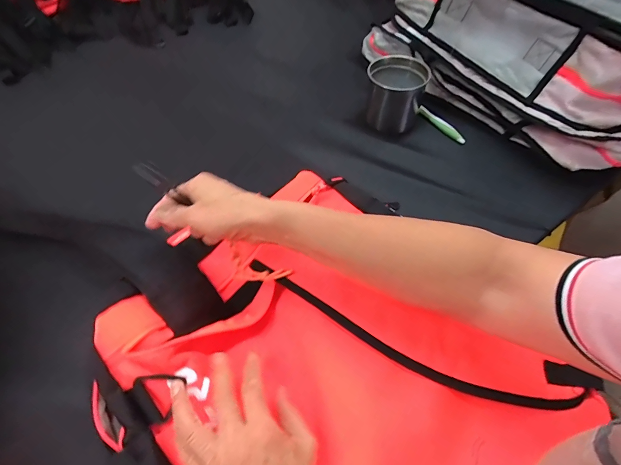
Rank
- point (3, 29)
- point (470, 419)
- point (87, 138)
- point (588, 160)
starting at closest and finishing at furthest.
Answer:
point (470, 419)
point (588, 160)
point (87, 138)
point (3, 29)

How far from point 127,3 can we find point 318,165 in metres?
0.74

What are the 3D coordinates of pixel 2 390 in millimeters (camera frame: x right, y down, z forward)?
(-334, 171, 374)

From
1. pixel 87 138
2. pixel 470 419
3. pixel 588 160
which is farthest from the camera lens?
pixel 87 138

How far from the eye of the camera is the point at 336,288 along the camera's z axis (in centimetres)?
37.3

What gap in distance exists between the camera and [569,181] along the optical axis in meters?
0.55

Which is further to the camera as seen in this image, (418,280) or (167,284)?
(167,284)

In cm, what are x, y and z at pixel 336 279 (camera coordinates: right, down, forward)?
(2.8, 5.1, 37.2)

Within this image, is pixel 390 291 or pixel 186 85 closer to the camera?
pixel 390 291

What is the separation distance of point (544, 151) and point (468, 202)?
0.17 metres

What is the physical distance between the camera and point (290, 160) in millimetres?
625

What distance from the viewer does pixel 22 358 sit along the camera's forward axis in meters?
0.39

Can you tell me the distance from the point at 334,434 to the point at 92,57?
0.86 meters

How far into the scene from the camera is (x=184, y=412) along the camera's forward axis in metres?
0.29

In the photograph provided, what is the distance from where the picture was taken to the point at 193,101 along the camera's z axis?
2.309ft

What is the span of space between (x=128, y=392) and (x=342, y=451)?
0.21m

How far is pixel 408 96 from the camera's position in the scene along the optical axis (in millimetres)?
571

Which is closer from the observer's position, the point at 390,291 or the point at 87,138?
the point at 390,291

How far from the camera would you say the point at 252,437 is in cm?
28.2

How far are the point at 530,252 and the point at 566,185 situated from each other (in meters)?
0.35

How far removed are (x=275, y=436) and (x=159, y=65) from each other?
2.496ft

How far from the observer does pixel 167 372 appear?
32.2 cm

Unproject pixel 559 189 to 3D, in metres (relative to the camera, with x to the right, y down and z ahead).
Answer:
(0.395, -0.068, 0.547)
